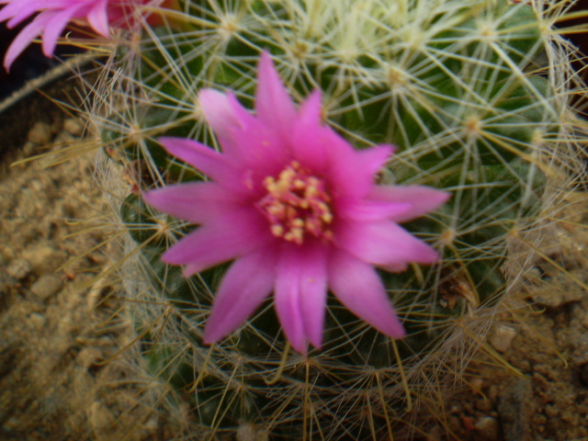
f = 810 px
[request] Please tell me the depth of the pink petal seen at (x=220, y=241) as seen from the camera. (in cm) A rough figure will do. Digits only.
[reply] 5
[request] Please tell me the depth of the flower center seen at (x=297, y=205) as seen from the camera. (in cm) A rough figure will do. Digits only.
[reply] 5
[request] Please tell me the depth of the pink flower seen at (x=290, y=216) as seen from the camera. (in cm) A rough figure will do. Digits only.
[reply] 6
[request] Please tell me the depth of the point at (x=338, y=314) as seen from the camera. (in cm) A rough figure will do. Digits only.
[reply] 6
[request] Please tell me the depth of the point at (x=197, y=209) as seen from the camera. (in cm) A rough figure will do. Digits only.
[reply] 5
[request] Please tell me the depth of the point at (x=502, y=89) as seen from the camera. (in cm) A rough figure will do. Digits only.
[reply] 6
